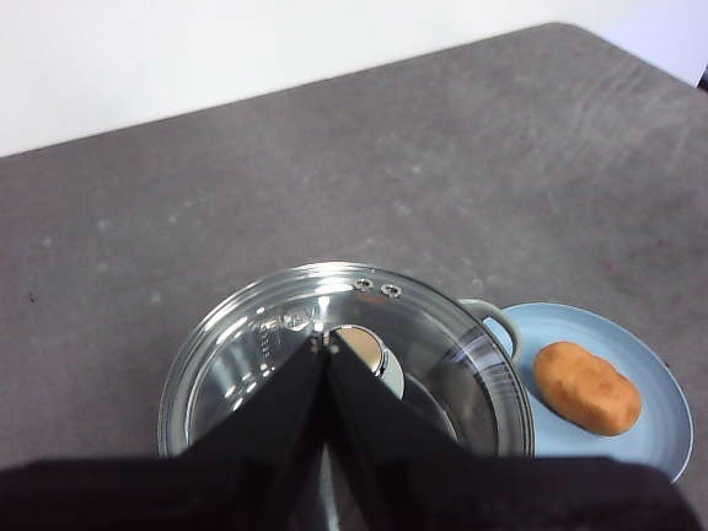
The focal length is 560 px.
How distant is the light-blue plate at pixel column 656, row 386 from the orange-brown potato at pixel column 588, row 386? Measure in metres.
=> 0.101
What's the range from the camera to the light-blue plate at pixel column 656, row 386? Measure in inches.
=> 20.4
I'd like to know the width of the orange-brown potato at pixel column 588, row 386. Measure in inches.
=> 2.4
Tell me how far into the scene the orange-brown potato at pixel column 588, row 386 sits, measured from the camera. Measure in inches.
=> 18.5
